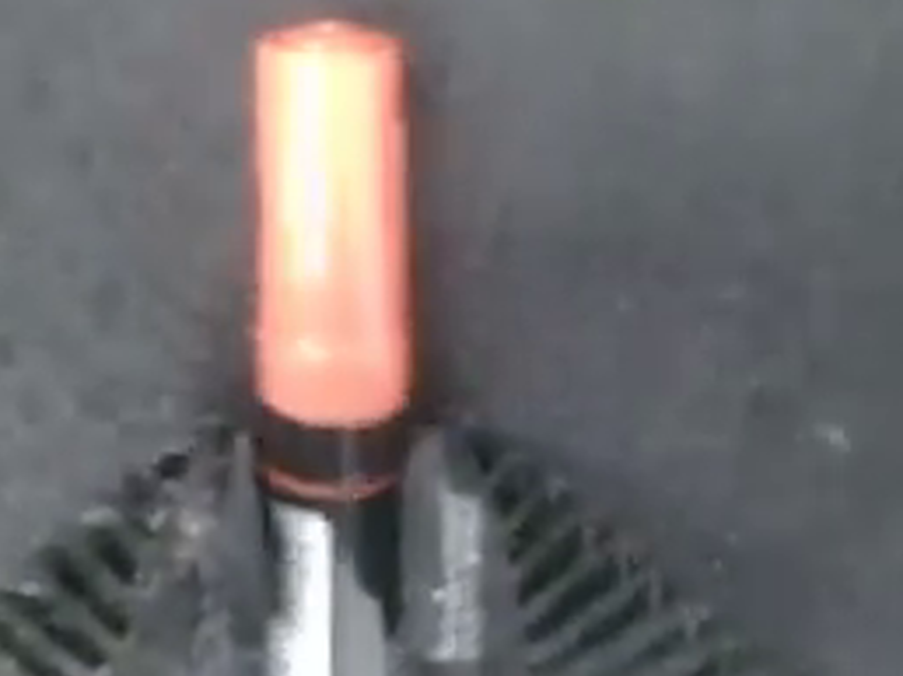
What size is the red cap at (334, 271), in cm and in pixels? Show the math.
Real span ~ 2.7 cm
Edges: (334, 19), (334, 429)
Span in the image = 429 - 19 = 410 px
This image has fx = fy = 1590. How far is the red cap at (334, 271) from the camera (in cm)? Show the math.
Depth = focal length * real span / span in the image = 1590 * 2.7 / 410 = 10.5 cm
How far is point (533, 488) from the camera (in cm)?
11.1
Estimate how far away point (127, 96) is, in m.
0.108
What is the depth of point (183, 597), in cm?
10.2
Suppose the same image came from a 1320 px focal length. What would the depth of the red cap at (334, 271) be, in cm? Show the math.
Depth = focal length * real span / span in the image = 1320 * 2.7 / 410 = 8.7 cm
